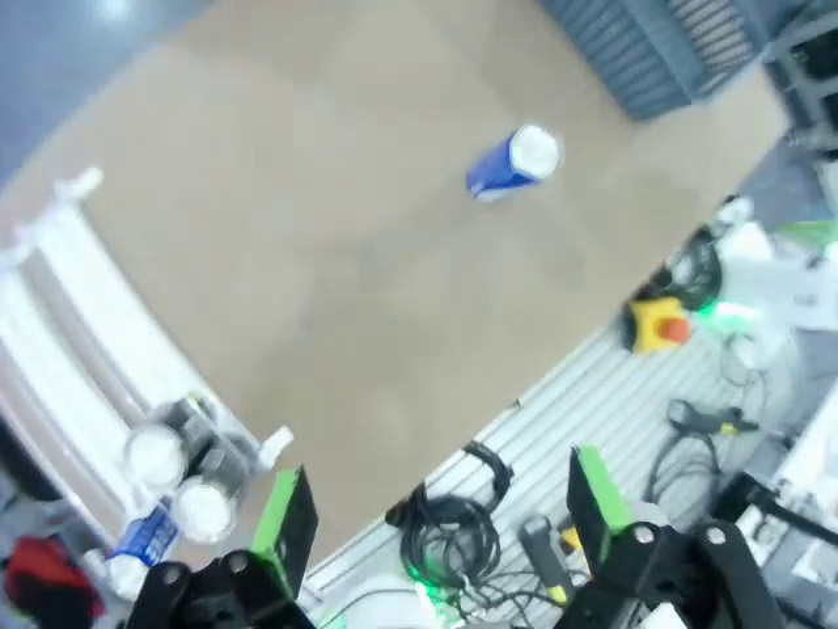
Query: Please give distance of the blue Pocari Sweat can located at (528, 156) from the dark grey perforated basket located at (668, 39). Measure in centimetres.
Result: roughly 40.9 centimetres
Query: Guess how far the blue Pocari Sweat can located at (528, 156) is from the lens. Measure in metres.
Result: 0.382 metres.
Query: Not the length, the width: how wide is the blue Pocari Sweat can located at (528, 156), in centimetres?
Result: Around 4.5 centimetres across.
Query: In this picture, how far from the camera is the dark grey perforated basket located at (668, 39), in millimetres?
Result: Close to 530 millimetres.
